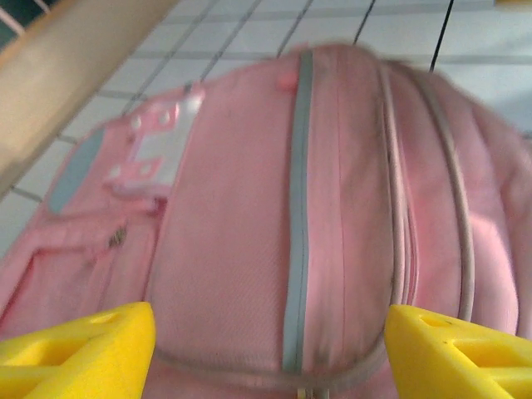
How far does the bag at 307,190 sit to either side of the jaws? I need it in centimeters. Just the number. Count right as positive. +2.2
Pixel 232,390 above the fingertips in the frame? no
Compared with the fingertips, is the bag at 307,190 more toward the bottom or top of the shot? top
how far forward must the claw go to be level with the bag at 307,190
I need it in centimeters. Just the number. 9.5
